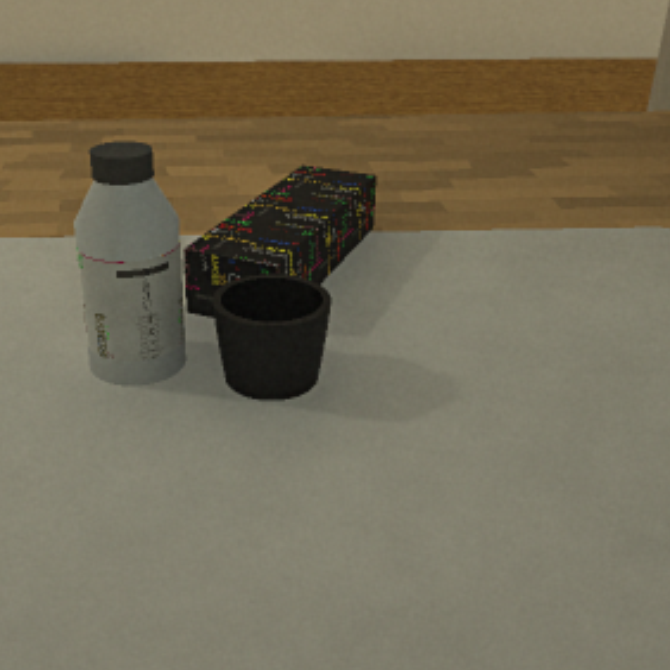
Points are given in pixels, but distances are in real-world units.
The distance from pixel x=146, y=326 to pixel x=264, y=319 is 7 cm.
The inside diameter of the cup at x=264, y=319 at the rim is 5 cm.
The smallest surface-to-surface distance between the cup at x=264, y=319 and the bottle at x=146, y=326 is 2 cm.
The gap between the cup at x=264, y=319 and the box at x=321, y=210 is 2 cm.
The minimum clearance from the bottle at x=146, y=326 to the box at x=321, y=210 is 4 cm.
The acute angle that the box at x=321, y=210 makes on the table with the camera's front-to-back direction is 19 deg.
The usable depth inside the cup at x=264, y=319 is 4 cm.
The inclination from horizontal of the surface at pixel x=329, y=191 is 0 deg.
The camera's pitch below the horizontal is 28 deg.
